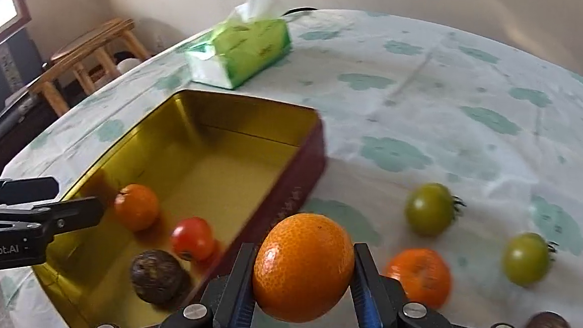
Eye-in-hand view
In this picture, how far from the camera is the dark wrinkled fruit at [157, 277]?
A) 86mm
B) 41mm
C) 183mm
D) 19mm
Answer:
C
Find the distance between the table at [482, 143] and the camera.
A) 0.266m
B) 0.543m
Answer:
A
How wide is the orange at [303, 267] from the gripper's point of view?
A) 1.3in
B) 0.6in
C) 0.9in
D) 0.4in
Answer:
A
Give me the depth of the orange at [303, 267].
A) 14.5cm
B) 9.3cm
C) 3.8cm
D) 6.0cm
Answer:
B
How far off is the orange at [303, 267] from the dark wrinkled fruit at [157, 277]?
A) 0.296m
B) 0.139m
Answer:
B
